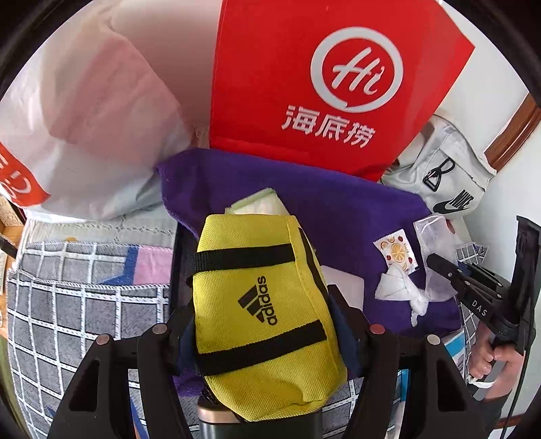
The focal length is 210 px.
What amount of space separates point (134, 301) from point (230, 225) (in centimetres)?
12.0

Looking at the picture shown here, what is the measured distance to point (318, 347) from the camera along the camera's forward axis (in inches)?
3.39

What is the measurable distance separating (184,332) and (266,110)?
17.4 cm

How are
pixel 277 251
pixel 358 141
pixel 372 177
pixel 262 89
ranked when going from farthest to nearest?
pixel 372 177
pixel 358 141
pixel 262 89
pixel 277 251

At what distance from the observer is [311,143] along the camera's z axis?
193 millimetres

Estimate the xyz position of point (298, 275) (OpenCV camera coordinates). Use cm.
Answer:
(1.7, 2.1, 10.7)

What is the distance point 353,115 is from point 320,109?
34 millimetres

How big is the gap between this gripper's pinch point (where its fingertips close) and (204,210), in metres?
0.089

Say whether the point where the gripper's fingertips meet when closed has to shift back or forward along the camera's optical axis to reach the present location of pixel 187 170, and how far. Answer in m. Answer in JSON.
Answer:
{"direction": "forward", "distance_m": 0.040}

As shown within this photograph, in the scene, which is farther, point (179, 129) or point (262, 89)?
point (179, 129)

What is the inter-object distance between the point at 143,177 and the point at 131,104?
66mm

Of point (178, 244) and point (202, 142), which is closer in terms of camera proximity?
point (178, 244)

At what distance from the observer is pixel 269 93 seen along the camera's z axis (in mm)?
142

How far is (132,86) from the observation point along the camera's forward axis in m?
0.090

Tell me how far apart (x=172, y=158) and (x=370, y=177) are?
0.764ft

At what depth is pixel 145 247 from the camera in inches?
6.74

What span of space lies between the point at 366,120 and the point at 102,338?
0.823 feet

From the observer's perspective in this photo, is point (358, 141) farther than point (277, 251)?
Yes

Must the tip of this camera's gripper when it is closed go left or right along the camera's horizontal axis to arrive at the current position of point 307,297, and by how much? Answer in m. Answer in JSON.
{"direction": "right", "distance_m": 0.021}

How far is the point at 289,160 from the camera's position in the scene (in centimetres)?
21.4

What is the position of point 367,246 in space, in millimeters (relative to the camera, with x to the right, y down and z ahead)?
(121, 14, 230)

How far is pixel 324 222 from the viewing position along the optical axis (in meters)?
0.226

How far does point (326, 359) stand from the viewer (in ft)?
0.274

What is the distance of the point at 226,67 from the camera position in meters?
0.118

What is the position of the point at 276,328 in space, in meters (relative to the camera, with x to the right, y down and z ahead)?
(0.004, 0.043, 0.089)

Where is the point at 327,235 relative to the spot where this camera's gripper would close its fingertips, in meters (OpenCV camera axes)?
(0.066, -0.034, 0.089)

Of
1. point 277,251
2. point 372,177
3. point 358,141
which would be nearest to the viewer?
point 277,251
